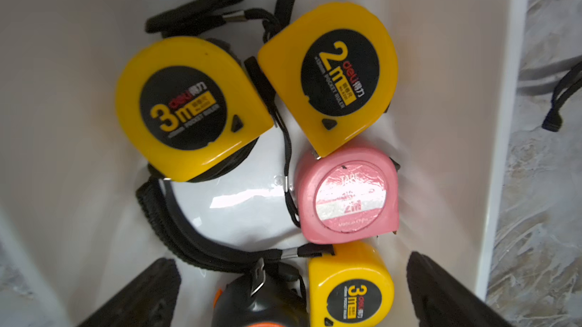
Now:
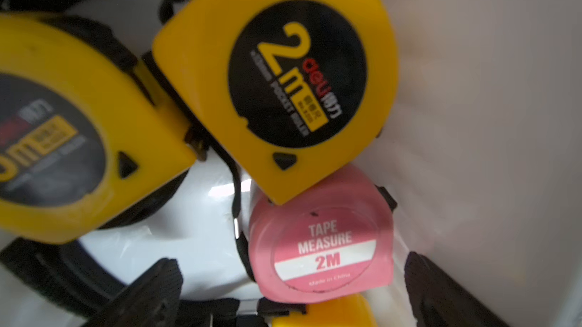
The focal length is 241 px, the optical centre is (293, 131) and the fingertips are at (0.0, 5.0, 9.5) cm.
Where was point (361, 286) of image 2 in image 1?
[375, 230]
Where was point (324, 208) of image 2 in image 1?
[350, 163]
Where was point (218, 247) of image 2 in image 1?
[268, 204]
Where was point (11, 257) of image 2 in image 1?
[143, 193]
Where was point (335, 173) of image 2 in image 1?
[358, 137]
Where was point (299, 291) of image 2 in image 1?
[331, 231]
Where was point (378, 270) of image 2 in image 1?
[388, 217]
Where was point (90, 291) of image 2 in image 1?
[180, 234]
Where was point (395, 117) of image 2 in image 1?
[396, 105]
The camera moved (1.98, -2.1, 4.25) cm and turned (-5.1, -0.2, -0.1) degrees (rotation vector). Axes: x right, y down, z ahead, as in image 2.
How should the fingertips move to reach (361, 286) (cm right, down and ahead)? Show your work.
Match in image 1: (375, 230)
Lens distortion: small
Corrected for the turn = (375, 230) rotated by (5.1, 0.2, 0.1) degrees = (373, 206)
Shift in y = 206 − 286 = -80 px
Pixels from centre = 206 − 131 = 75 px
Depth = (focal length × move down − pixels from centre × move ahead) / shift = (241 × (-2.1) − 75 × 4.25) / (-80) = (-506.1 − 318.75) / (-80) = -824.85 / (-80) = 10.3 cm
Right of the camera ≈ 2.9 cm
Down from the camera ≈ 6.2 cm
From the fingertips = (right, down, depth) − fingertips = (2.9, 6.2, 10.3) − (0.0, 5.0, 9.5) = (2.9, 1.2, 0.8) cm
Would the fingertips close on that exact spot? maybe
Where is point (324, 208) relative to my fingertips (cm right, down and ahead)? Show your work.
Match in image 1: (350, 163)
Lens distortion: small
Corrected for the turn = (350, 163) rotated by (5.1, 0.2, 0.1) degrees = (350, 141)
Shift in y = 141 − 208 = -67 px
Pixels from centre = 141 − 131 = 10 px
Depth = (focal length × move down − pixels from centre × move ahead) / shift = (241 × (-2.1) − 10 × 4.25) / (-67) = (-506.1 − 42.5) / (-67) = -548.6 / (-67) = 8.2 cm
Right of the camera ≈ 1.1 cm
Down from the camera ≈ 2.4 cm
From the fingertips = (right, down, depth) − fingertips = (1.1, 2.4, 8.2) − (0.0, 5.0, 9.5) = (1.1, -2.6, -1.3) cm
Would the fingertips close on that exact spot? no
